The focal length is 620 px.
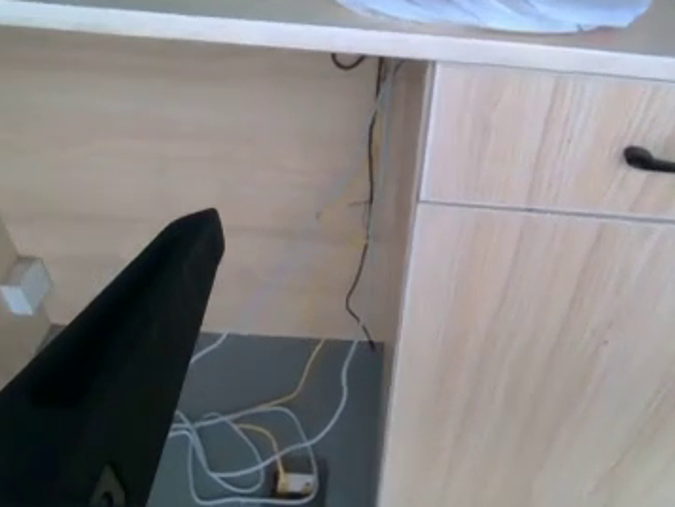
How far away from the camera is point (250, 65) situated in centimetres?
98.2

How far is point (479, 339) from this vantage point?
654 millimetres

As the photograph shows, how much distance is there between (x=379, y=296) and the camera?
1288 millimetres

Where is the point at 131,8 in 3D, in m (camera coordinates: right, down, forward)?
(-0.140, -0.169, 0.448)

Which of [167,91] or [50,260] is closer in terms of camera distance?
[167,91]

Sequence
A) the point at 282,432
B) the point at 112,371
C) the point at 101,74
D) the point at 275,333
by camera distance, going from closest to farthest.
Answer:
the point at 112,371
the point at 101,74
the point at 282,432
the point at 275,333

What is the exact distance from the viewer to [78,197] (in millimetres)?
1193

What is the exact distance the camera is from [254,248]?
1247 millimetres

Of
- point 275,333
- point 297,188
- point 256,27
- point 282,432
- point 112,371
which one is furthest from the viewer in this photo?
point 275,333

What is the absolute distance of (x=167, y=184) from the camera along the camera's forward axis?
115.5 centimetres

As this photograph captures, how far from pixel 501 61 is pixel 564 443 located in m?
0.56

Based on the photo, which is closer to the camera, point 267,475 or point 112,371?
point 112,371

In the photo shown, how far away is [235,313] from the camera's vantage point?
4.543ft

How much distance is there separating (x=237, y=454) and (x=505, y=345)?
743 mm

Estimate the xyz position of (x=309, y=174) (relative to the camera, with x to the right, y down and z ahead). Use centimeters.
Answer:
(-4.5, -13.7, 110.9)

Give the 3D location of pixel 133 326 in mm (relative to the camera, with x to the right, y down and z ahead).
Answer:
(-30, 11, 96)

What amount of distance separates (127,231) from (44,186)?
0.16m

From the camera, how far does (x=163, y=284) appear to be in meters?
0.11

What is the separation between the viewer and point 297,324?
1.39 m

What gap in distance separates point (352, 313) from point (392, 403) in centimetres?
59.7

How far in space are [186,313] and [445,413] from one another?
2.252ft

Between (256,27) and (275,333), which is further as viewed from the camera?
(275,333)

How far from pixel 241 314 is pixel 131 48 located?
1.999ft
